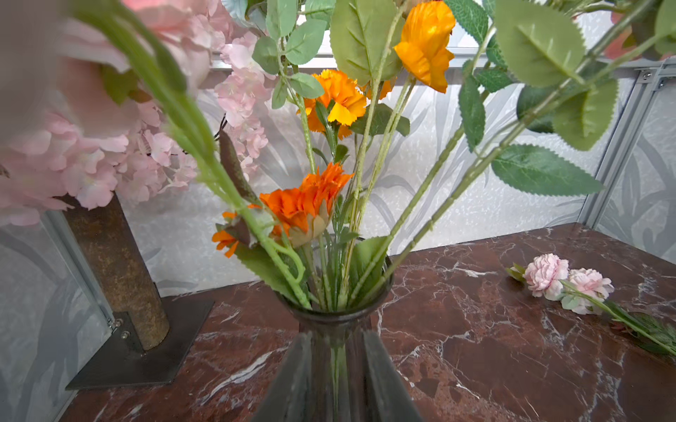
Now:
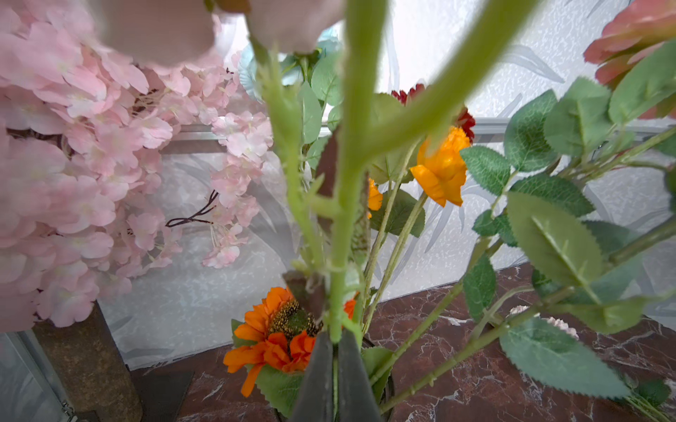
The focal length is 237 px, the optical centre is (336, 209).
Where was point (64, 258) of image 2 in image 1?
[83, 144]
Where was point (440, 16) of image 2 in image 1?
out of view
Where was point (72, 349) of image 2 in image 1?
[104, 251]
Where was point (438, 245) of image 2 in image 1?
[458, 200]
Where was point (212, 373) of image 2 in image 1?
[230, 303]
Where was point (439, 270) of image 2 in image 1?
[459, 227]
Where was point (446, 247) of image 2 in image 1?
[468, 202]
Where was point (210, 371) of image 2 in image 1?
[228, 302]
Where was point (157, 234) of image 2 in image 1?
[172, 153]
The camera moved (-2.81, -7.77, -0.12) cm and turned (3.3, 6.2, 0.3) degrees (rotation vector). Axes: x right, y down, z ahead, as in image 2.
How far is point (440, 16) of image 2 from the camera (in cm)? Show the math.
Same point in image 1: out of view, so can't triangulate
Depth by eye ≈ 42.5 cm
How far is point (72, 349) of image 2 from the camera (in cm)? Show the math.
Same point in image 1: (104, 251)
Lens distortion: small, but non-square pixels can throw off triangulation
Depth by eye ≈ 25.8 cm
